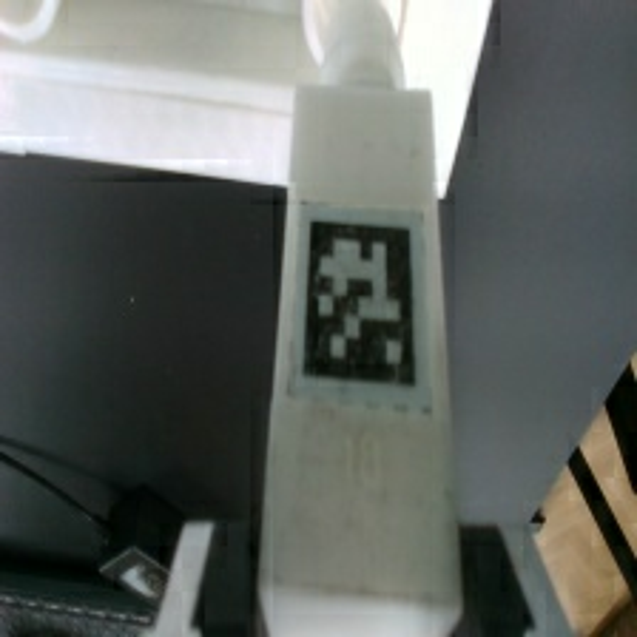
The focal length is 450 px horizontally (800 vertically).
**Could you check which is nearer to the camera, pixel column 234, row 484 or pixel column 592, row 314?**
pixel column 592, row 314

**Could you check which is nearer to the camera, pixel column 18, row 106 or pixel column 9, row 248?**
pixel column 18, row 106

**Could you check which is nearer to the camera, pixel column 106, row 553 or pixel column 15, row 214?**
pixel column 15, row 214

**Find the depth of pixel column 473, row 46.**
~16.5 cm

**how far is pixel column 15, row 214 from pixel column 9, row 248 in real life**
~1.9 cm

